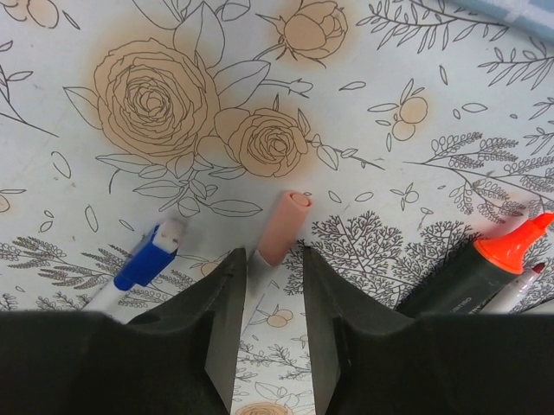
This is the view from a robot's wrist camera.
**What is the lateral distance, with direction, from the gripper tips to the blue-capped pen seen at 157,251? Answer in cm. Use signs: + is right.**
-4.5

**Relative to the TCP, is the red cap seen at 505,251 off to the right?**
Yes.

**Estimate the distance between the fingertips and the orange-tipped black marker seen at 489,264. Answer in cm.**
9.2

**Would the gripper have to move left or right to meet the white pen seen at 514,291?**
right

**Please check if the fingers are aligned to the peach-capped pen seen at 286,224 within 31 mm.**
Yes.

